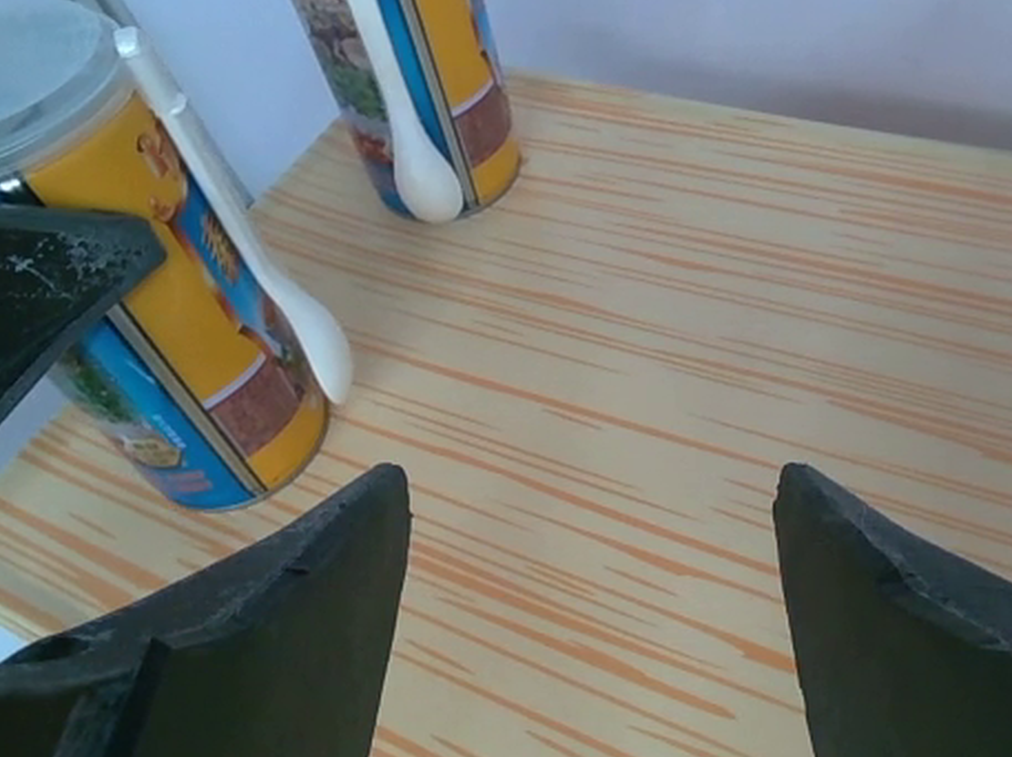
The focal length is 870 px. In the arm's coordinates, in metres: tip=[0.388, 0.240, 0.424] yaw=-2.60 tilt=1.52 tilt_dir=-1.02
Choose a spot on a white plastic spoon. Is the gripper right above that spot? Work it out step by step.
White plastic spoon: pixel (319, 335)
Spot straight below the gripper: (659, 670)
Error right in the picture ≈ -0.101 m
Error up in the picture ≈ 0.103 m
Picture right, in the arm's axes = (cos(yaw), sin(yaw)) = (cos(-2.60), sin(-2.60)) = (-0.857, -0.516)
Picture up, in the arm's axes = (-sin(yaw), cos(yaw)) = (0.516, -0.857)
Move = error right × picture right + error up × picture up = -0.101 × (-0.857, -0.516) + 0.103 × (0.516, -0.857) = (0.140, -0.036) m
Target = tip + move = (0.388, 0.240) + (0.140, -0.036) = (0.528, 0.204) m
Distance to move = √(0.140² + (-0.036)²) = 0.145 m
Lined up (within 0.02 m)? 0.145 ≥ 0.02, so no
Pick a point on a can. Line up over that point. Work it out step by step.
Can: pixel (14, 107)
Spot straight below the gripper: (659, 670)
Error right in the picture ≈ -0.117 m
Error up in the picture ≈ 0.082 m
Picture right, in the arm's axes = (cos(yaw), sin(yaw)) = (cos(-2.60), sin(-2.60)) = (-0.857, -0.516)
Picture up, in the arm's axes = (-sin(yaw), cos(yaw)) = (0.516, -0.857)
Move = error right × picture right + error up × picture up = -0.117 × (-0.857, -0.516) + 0.082 × (0.516, -0.857) = (0.143, -0.010) m
Target = tip + move = (0.388, 0.240) + (0.143, -0.010) = (0.531, 0.230) m
Distance to move = √(0.143² + (-0.010)²) = 0.143 m
Lined up to begin with (within 0.02 m)? 0.143 ≥ 0.02, so no
